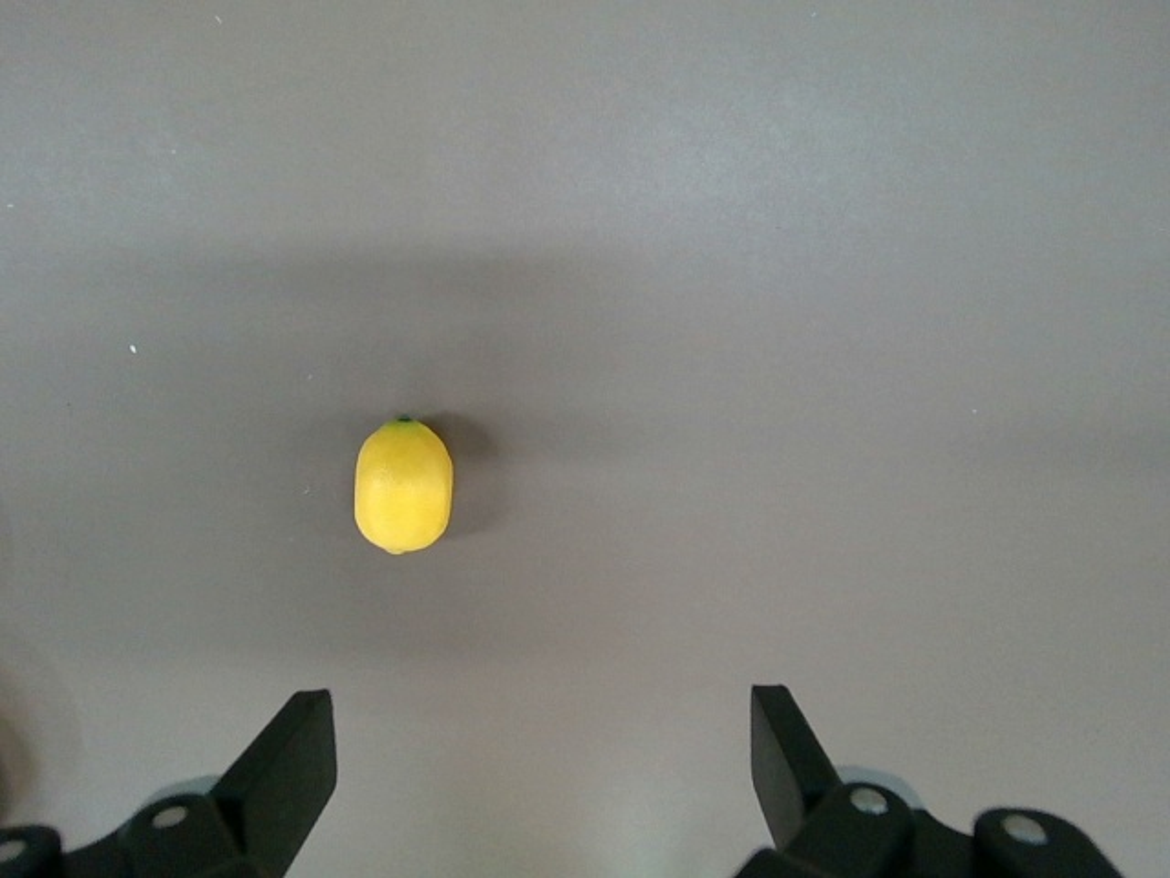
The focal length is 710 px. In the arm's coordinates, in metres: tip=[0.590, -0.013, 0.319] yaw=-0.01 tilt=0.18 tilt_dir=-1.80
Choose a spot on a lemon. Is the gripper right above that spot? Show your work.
Lemon: at (404, 476)
Going straight down, the gripper lands at: (586, 393)
Error right in the image ~ -0.111 m
Error up in the image ~ -0.038 m
Image right, in the arm's axes = (cos(yaw), sin(yaw)) = (cos(-0.01), sin(-0.01)) = (1.000, -0.010)
Image up, in the arm's axes = (-sin(yaw), cos(yaw)) = (0.010, 1.000)
Move = error right * image right + error up * image up = -0.111 * (1.000, -0.010) + (-0.038) * (0.010, 1.000) = (-0.111, -0.037) m
Goal = tip + move = (0.590, -0.013) + (-0.111, -0.037) = (0.479, -0.050) m
Distance to move = sqrt((-0.111)**2 + (-0.037)**2) = 0.117 m
Lined up (within 0.02 m)? 0.117 >= 0.02, so no
